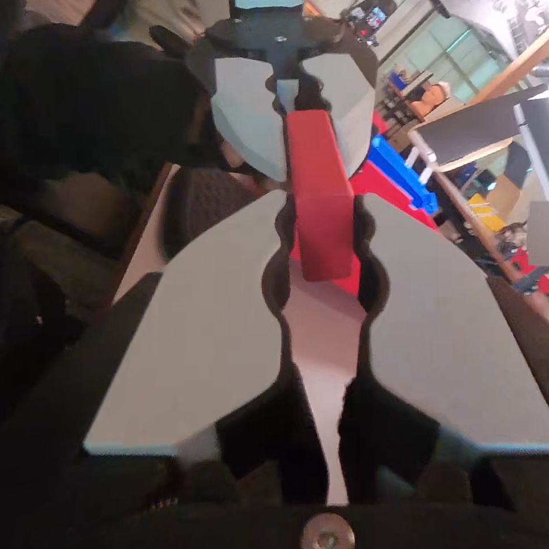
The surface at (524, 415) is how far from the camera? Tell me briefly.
Along the camera's viewing axis, the surface at (524, 415) is 6.7 cm out.
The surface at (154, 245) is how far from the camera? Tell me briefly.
Along the camera's viewing axis, the surface at (154, 245) is 36.2 cm out.
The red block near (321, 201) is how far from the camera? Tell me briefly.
Along the camera's viewing axis, the red block near (321, 201) is 11.8 cm out.
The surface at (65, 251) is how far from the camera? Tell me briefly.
Along the camera's viewing axis, the surface at (65, 251) is 40.2 cm out.
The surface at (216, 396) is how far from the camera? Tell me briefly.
Along the camera's viewing axis, the surface at (216, 396) is 7.4 cm out.
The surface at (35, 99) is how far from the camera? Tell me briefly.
Along the camera's viewing axis, the surface at (35, 99) is 32.1 cm out.
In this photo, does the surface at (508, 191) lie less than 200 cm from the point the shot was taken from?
nope
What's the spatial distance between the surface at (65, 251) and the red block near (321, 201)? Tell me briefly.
distance from the surface at (65, 251) to the red block near (321, 201) is roughly 33.7 cm
